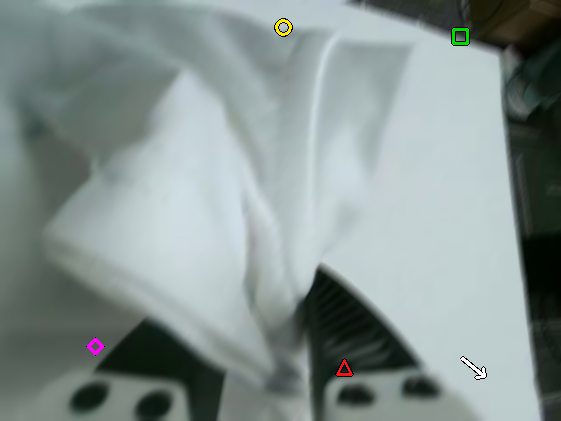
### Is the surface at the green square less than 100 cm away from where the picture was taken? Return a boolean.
False

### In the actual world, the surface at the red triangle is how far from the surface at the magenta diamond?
16.5 cm.

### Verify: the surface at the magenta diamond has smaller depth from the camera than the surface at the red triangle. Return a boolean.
False

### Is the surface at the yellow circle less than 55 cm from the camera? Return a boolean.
True

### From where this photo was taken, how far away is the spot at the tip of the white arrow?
31.5 cm.

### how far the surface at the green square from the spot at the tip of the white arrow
147.2 cm.

